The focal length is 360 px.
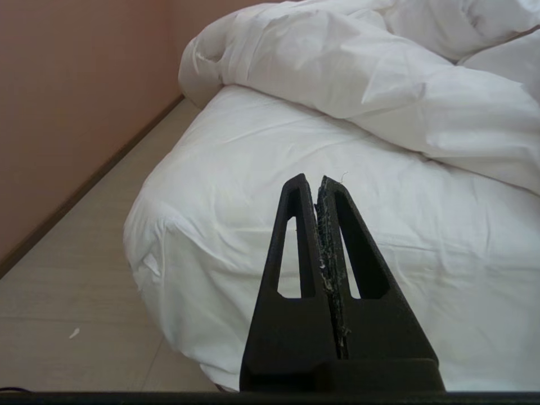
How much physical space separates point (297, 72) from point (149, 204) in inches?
12.27

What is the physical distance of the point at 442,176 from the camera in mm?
415

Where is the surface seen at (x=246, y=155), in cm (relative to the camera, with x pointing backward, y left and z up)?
(-47.0, 3.1, 6.0)

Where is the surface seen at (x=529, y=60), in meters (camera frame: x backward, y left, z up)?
(-0.372, -0.279, 0.153)

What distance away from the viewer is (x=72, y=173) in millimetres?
1411

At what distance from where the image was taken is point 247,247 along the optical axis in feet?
1.328

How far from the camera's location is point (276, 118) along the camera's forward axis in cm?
56.9

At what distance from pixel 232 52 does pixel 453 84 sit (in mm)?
440

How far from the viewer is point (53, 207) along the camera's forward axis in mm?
1315

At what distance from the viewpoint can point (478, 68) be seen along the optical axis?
1.432 ft

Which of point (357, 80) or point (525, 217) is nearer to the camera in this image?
point (525, 217)

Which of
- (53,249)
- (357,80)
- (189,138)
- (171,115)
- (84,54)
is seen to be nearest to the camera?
(357,80)

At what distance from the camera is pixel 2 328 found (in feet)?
3.105

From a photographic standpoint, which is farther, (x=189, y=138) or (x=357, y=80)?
(x=189, y=138)

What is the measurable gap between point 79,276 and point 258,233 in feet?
2.957

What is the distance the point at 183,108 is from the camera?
7.669 feet

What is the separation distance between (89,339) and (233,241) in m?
0.703

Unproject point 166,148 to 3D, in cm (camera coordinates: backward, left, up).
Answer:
(-185.1, 51.9, 27.3)

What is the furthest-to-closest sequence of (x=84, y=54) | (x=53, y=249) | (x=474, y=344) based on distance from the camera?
(x=84, y=54) > (x=53, y=249) > (x=474, y=344)

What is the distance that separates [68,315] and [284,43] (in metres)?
0.869

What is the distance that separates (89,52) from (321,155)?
4.623 ft

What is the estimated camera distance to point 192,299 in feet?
1.465

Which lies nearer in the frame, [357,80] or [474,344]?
[474,344]
